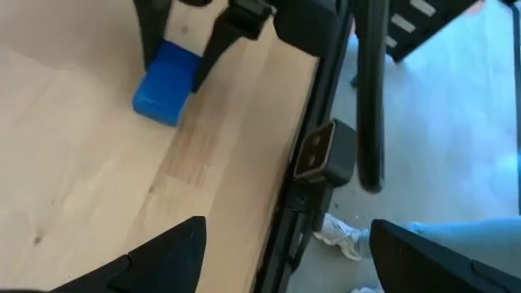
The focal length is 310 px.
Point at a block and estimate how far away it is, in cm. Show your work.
Pixel: (167, 83)
Edges: (146, 73), (189, 92)
Span in the image = √((189 − 146)² + (92 − 73)²) = 47 px
True span ≈ 3.4 cm
Distance = focal length × true span / span in the image = 310 × 3.4 / 47 = 22.4 cm
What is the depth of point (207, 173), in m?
0.247
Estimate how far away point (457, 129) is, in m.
1.748
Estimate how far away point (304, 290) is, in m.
0.249
